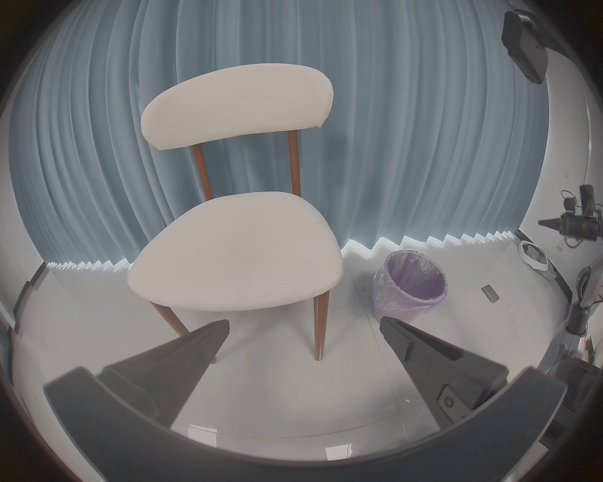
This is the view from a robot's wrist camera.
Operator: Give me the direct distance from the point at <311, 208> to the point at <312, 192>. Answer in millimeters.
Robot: 332 mm
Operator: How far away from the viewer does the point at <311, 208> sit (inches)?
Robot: 15.0 in
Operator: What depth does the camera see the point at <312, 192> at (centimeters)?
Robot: 68.6 cm
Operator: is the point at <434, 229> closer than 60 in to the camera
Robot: yes
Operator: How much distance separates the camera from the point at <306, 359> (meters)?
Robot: 0.480 m
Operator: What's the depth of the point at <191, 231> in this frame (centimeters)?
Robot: 31.5 cm
